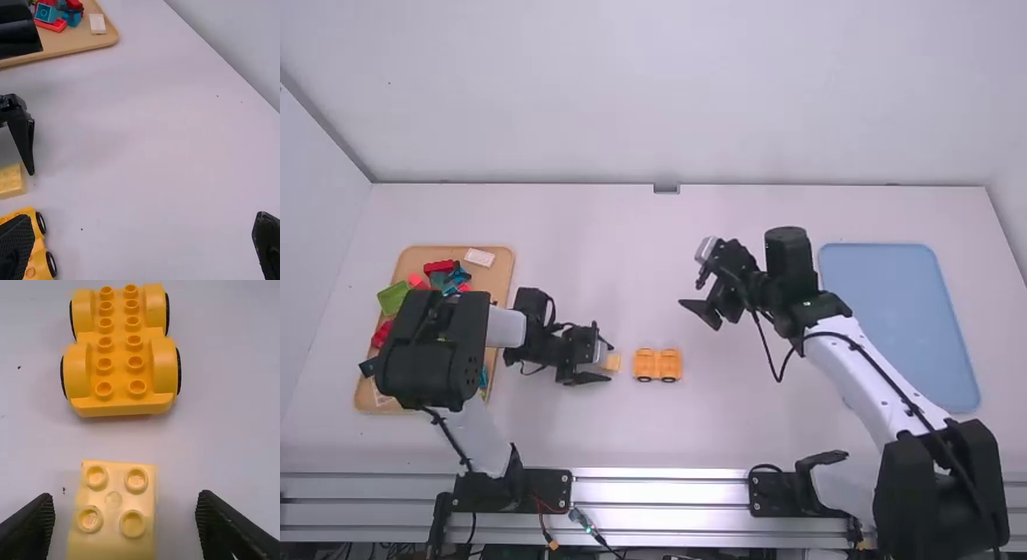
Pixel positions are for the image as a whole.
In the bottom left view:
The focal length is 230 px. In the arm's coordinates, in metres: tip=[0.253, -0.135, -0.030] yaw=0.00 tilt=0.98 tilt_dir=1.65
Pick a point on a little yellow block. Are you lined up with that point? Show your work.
Little yellow block: at (114, 499)
Spot straight below the gripper: (125, 504)
Offset right in the picture ≈ -0.003 m
Offset up in the picture ≈ 0.001 m
Picture right, in the arm's axes = (cos(yaw), sin(yaw)) = (cos(0.00), sin(0.00)) = (1.000, 0.000)
Picture up, in the arm's axes = (-sin(yaw), cos(yaw)) = (0.000, 1.000)
Move = offset right × picture right + offset up × picture up = -0.003 × (1.000, 0.000) + 0.001 × (0.000, 1.000) = (-0.003, 0.001) m
Target = tip + move = (0.253, -0.135) + (-0.003, 0.001) = (0.250, -0.134) m
Length of the move = √((-0.003)² + 0.001²) = 0.003 m
Lined up (within 0.02 m)? 0.003 < 0.02, so yes
